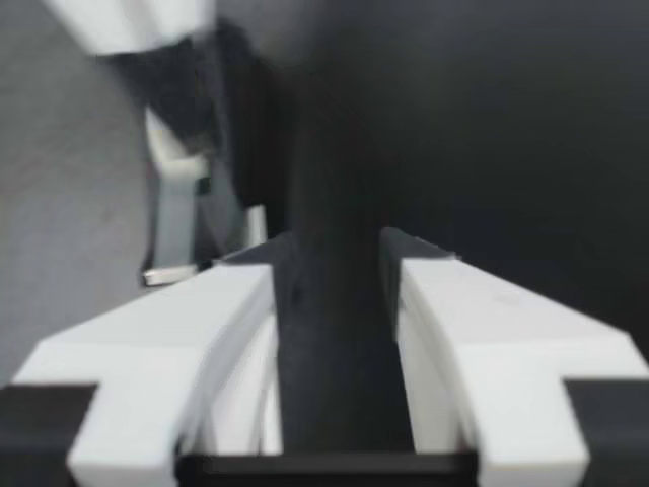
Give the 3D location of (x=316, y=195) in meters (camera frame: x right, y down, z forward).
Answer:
(-0.003, -0.035, 0.390)

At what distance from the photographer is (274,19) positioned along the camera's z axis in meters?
0.416

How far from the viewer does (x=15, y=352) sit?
1.344 feet

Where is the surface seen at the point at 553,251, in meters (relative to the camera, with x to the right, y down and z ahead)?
(0.128, -0.001, 0.355)

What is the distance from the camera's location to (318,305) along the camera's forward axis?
378 mm

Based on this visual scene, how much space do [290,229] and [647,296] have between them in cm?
20.1

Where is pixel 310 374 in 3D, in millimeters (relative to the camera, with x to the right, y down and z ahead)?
(-6, 70, 371)

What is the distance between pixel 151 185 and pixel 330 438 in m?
0.177

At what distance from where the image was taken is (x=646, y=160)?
1.160ft

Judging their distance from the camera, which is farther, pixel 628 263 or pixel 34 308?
pixel 34 308

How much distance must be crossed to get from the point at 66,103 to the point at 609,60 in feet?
1.129

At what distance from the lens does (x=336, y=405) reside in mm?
364

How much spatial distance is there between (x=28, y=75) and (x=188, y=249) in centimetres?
20.9

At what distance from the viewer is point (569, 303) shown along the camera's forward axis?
34.9cm

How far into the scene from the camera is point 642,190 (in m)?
0.351

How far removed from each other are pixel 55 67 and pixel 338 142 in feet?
0.682

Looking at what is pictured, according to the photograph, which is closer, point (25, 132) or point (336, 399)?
point (336, 399)

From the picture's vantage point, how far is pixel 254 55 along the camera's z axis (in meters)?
0.413

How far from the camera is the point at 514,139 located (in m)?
0.370

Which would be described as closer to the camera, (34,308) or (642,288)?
(642,288)

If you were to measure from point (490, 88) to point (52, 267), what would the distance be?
0.295 meters
